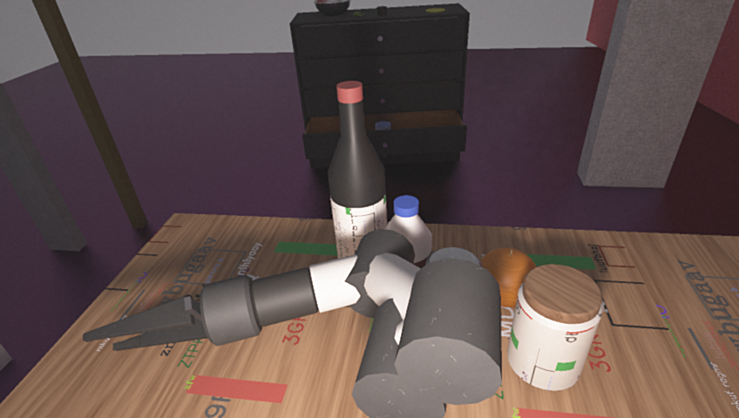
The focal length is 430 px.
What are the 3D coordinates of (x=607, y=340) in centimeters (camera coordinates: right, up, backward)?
(30.4, -16.8, -55.2)

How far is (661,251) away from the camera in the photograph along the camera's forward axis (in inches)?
27.06

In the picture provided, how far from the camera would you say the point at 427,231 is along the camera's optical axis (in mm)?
547

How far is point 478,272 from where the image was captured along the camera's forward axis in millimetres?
294

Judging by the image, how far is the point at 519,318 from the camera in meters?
0.478

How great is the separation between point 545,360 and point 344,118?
0.356 metres

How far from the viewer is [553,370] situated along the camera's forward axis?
1.554ft

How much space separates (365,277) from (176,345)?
12.89 inches

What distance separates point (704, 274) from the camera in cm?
64.0

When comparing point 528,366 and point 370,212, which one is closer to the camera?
point 528,366

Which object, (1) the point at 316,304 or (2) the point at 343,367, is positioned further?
(2) the point at 343,367

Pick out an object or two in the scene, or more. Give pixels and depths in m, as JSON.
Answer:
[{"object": "bottle", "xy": [355, 176], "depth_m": 0.543}, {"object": "jar", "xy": [553, 326], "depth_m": 0.442}]

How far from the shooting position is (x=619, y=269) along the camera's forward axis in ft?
2.160

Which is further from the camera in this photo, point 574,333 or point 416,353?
point 574,333

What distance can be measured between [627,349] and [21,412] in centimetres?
73.7

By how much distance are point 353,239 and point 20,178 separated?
1.899m

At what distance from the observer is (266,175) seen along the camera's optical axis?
2.544m

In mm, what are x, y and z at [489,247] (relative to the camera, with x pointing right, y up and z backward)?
(199, -64, -717)
